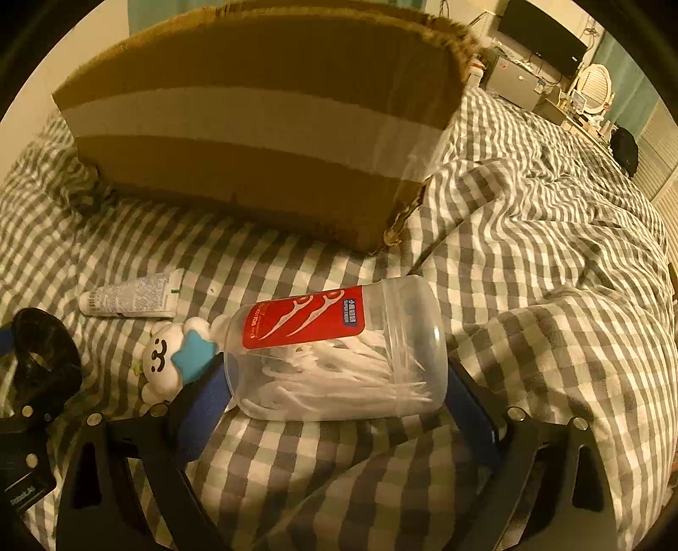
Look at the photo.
**How far back from the lens is point (x=304, y=65) in centimeters? Leave out the unit.**
6.5

**How far back from the lens is point (x=114, y=309) in centimeters? Leave out the unit.**
13.2

**How far back from the lens is point (x=318, y=352) in centimeters? Leave out the unit.**
9.4

**How far back from the lens is point (x=143, y=258) in centimeters? Leave out the unit.**
15.5

**How far back from the lens is point (x=494, y=200) in centimeters? Leave out the unit.**
17.3

**How far back from the lens is point (x=317, y=312) in centimeters? Leave out the unit.**
10.1

